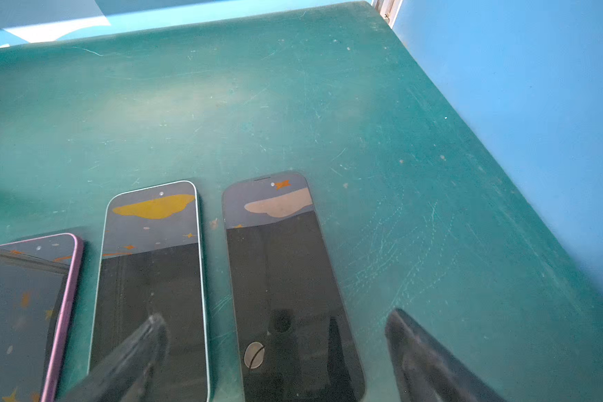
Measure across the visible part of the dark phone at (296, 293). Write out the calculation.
True size ≈ 7.1 cm
Opposite edges: (233, 303), (338, 288)
Apparent size = √((338 - 233)² + (303 - 288)²) = 106 px
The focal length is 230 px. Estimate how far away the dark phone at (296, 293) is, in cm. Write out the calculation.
Depth = focal length · true size / apparent size = 230 · 7.1 / 106 = 15.4 cm
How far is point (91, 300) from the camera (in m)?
0.162
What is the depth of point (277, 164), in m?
0.212
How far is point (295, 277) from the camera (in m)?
0.163
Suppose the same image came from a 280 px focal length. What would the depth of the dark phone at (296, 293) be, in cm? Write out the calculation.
Depth = focal length · true size / apparent size = 280 · 7.1 / 106 = 18.8 cm
